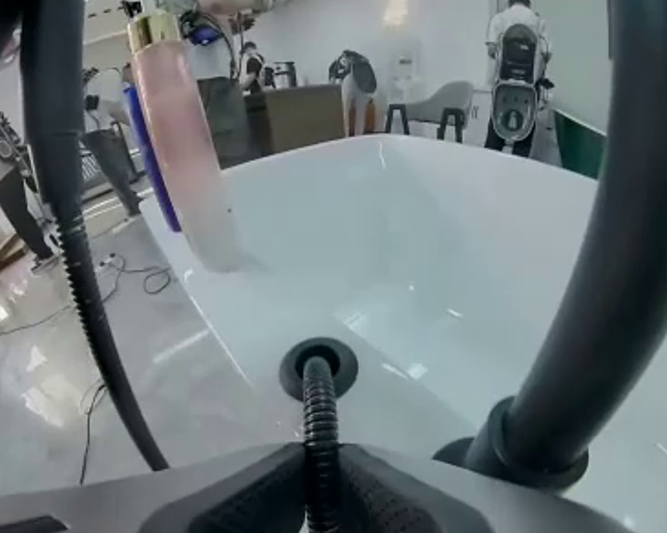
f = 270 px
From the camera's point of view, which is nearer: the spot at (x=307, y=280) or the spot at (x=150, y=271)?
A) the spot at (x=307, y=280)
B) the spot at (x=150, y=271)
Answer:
A) the spot at (x=307, y=280)
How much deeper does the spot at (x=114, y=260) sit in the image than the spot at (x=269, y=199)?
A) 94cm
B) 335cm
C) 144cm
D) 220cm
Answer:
A) 94cm
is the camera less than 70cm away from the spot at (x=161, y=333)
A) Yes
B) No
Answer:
B) No
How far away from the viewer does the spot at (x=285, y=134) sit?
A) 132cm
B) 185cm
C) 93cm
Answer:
A) 132cm
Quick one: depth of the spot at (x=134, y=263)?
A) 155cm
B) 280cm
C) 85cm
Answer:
A) 155cm
